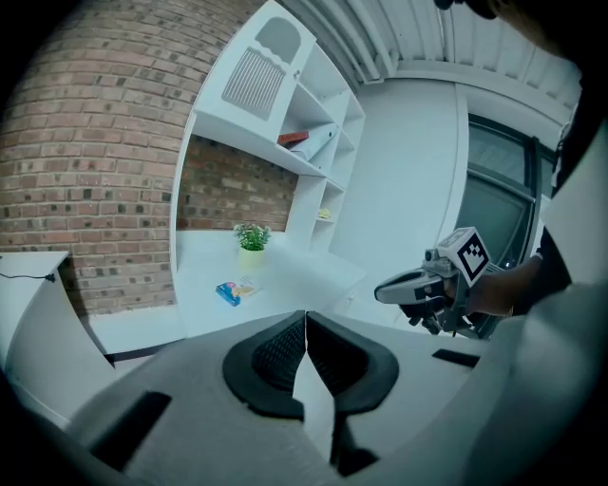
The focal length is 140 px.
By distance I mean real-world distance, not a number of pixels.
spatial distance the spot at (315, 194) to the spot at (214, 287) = 0.724 m
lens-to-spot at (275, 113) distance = 0.418 m
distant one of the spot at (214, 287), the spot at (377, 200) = the spot at (377, 200)
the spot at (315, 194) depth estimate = 0.857 m
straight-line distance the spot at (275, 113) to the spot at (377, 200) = 1.031 m
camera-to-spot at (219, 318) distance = 0.306 m
